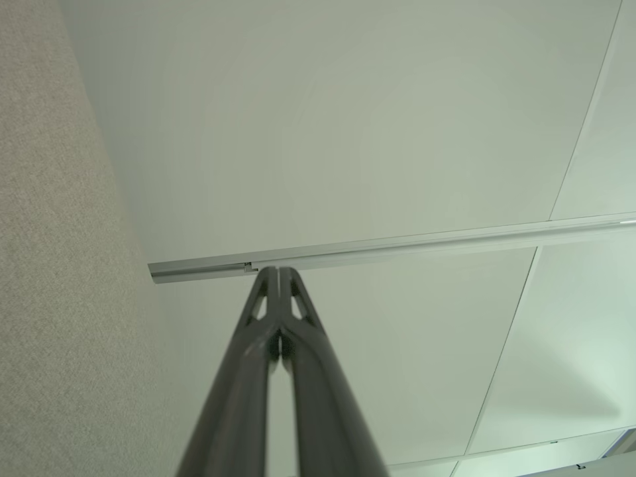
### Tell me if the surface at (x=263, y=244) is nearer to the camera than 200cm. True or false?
True

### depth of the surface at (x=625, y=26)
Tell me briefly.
In camera coordinates, the surface at (x=625, y=26) has a depth of 68.0cm.

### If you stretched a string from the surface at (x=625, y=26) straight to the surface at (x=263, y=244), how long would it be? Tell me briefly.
Straight-line distance, the surface at (x=625, y=26) to the surface at (x=263, y=244): 87.6cm.

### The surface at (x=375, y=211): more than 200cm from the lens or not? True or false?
False

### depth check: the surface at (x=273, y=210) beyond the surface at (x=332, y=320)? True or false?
False

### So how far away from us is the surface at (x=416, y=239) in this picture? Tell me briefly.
The surface at (x=416, y=239) has a depth from the camera of 85.1cm.

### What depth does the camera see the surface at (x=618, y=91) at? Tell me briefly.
The z-distance from the camera to the surface at (x=618, y=91) is 74.5cm.

